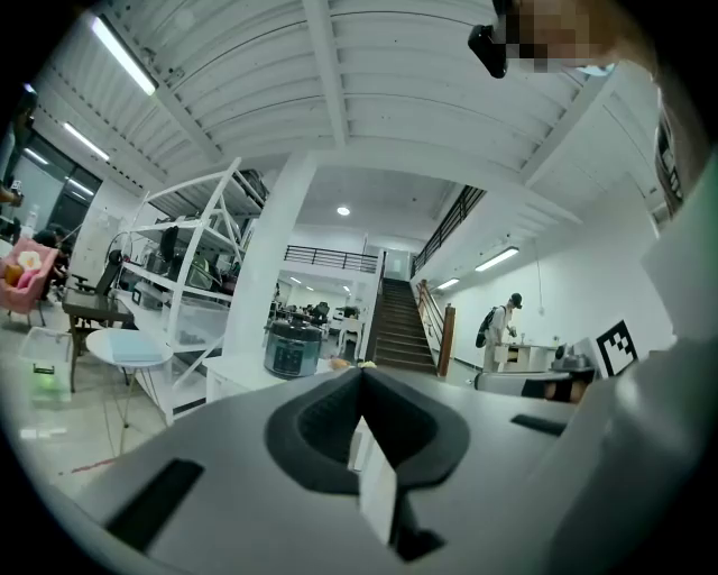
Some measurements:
Query: ok so point column 208, row 251 and point column 366, row 174, which one is further away from the camera in this shot
Result: point column 366, row 174
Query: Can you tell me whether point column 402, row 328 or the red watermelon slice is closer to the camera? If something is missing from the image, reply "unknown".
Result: unknown
Query: Who's farther from the camera here, point column 381, row 154 or point column 375, row 292?
Result: point column 375, row 292
Query: distance from camera to the cooker? If something is missing from the image, reply "unknown".
Result: 2.1 ft
